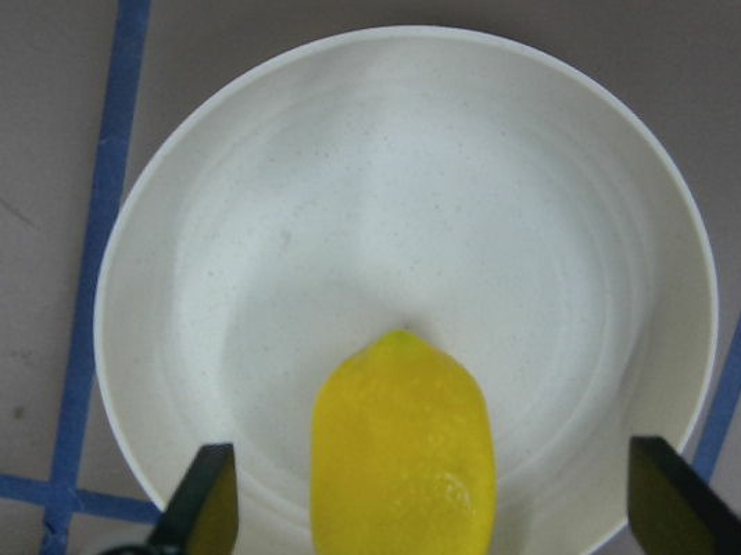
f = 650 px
<question>The bowl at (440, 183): still ahead of the fingertips after they advance 2 in in the direction they face? Return JSON.</question>
<answer>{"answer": true}</answer>
<question>gripper axis vs the bowl: inside 1.1 in? Return JSON.</question>
<answer>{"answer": false}</answer>
<question>Estimate how far from the lens the lemon is. Use inches. Return JSON.</question>
<answer>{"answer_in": 7.1}</answer>
<question>Seen from my wrist camera, is the lemon above or below my line, and how far, in inches? Return JSON. Use signs: + is up.</question>
<answer>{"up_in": -0.4}</answer>
